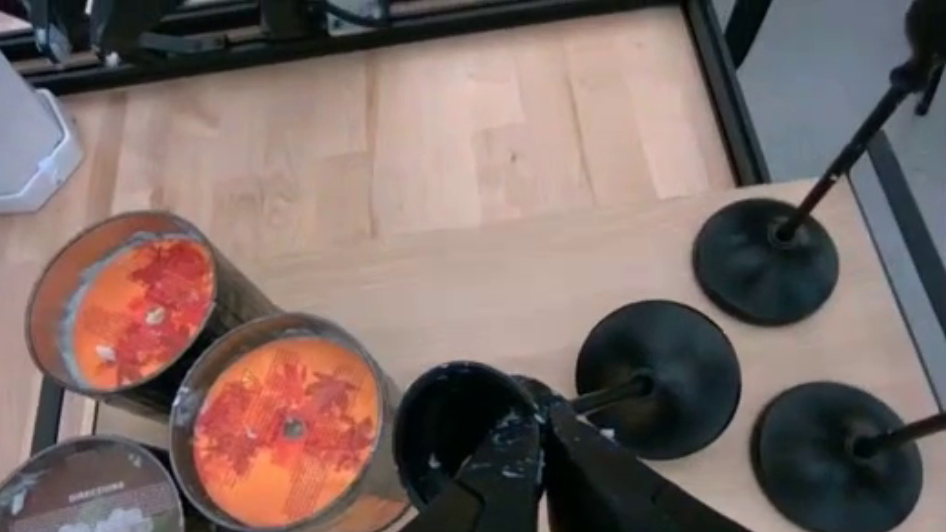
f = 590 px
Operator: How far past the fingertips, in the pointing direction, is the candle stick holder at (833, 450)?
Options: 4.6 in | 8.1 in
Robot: 4.6 in
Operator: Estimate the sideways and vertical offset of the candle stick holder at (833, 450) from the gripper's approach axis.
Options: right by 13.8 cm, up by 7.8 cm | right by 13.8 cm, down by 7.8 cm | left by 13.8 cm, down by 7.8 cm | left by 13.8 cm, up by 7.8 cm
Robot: right by 13.8 cm, down by 7.8 cm
